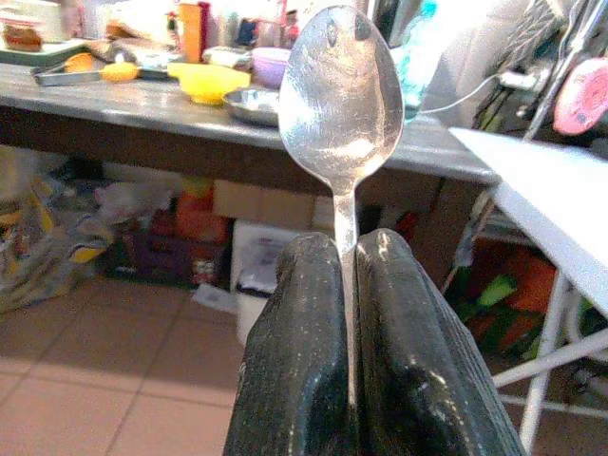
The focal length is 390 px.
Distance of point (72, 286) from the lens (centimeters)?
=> 120.9 cm.
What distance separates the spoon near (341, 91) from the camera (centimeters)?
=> 12.4 cm.
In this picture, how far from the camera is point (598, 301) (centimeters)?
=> 39.1 cm.
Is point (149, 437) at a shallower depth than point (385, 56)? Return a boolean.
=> False
